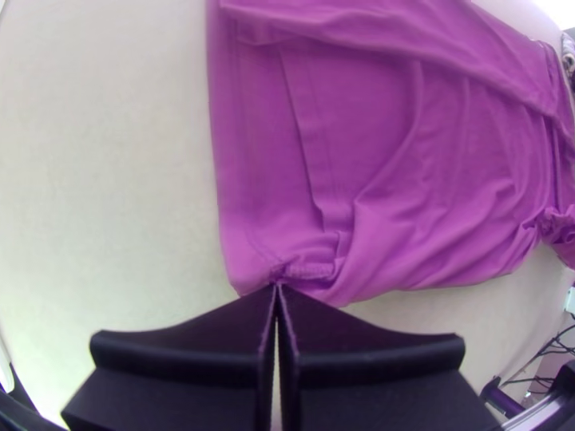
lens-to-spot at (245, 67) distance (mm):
168
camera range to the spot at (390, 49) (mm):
178
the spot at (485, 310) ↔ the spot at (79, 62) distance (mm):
467
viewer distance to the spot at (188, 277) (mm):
176
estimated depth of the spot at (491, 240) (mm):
221
